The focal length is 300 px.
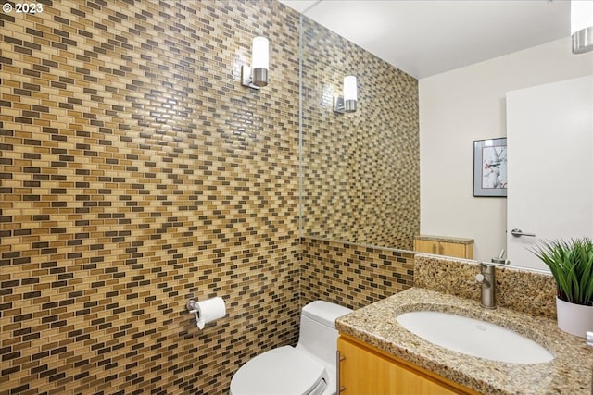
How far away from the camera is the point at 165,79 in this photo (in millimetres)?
1378

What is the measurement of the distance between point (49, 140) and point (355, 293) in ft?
5.09

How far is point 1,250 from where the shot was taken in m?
1.02

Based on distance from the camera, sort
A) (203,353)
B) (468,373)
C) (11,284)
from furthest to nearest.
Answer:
(203,353), (11,284), (468,373)

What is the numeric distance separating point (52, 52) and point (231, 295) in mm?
1306

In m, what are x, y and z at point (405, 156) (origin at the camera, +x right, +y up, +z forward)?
(0.55, 0.21, 1.51)

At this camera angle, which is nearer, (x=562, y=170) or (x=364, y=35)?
(x=562, y=170)

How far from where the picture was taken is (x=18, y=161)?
1.05 meters

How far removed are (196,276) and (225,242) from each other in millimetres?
219

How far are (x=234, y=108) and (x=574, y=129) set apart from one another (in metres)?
1.46

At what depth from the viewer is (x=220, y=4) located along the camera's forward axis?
1573 millimetres

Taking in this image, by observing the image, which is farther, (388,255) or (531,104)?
(388,255)

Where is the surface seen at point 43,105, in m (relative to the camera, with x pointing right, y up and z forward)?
(-0.93, 0.34, 1.09)

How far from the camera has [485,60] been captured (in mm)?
1254

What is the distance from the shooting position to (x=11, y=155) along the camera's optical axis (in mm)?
1034

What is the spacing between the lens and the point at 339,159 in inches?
73.4

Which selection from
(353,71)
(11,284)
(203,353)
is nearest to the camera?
(11,284)

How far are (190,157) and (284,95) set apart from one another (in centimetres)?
78

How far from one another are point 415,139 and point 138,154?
1.30 m

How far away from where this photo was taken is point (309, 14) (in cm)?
194

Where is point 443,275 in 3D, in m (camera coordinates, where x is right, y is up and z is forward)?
(0.65, -0.34, 1.31)

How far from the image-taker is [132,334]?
1.27 metres

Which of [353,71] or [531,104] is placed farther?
[353,71]
